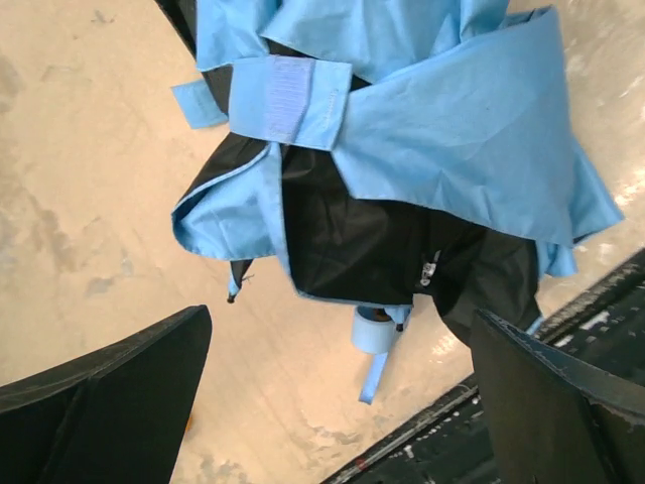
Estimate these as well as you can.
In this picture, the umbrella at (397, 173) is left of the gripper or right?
right
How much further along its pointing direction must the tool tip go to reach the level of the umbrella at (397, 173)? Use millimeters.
44
